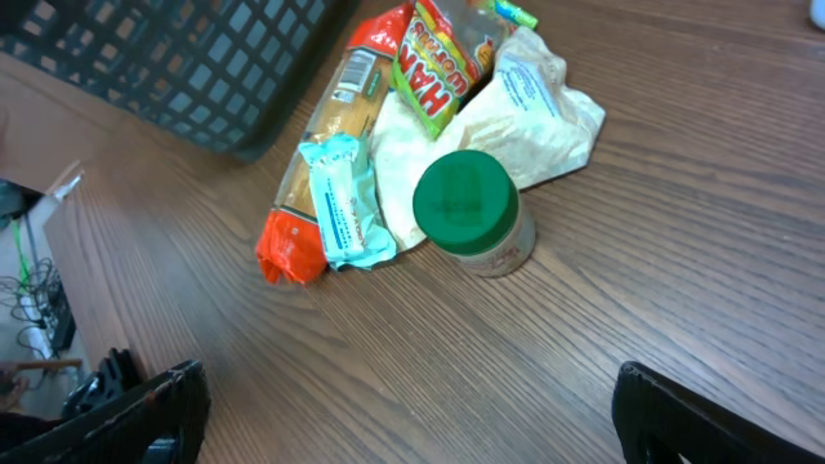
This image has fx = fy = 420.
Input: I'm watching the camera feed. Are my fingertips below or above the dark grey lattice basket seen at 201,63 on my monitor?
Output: The fingertips appear below the dark grey lattice basket seen at 201,63 in the picture.
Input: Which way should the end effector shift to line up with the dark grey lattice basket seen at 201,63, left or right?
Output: With respect to the fingers, the dark grey lattice basket seen at 201,63 is located on the left.
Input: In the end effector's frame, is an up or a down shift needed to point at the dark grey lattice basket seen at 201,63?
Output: In the gripper's frame, the vertical direction toward the dark grey lattice basket seen at 201,63 is up.
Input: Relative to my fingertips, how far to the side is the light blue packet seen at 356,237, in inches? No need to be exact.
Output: Lining my fingers up with the light blue packet seen at 356,237 takes a sideways move of 2 inches left.
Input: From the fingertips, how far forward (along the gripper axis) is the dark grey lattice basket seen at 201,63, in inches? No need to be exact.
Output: The dark grey lattice basket seen at 201,63 lies ahead of the gripper tips, along the gripper axis, by 14 inches.
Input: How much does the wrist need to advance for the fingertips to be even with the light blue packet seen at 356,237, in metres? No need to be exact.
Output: In the pointing direction, the distance still to close between the jaws and the light blue packet seen at 356,237 is 0.24 metres.
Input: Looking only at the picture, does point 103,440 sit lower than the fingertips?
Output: Yes.
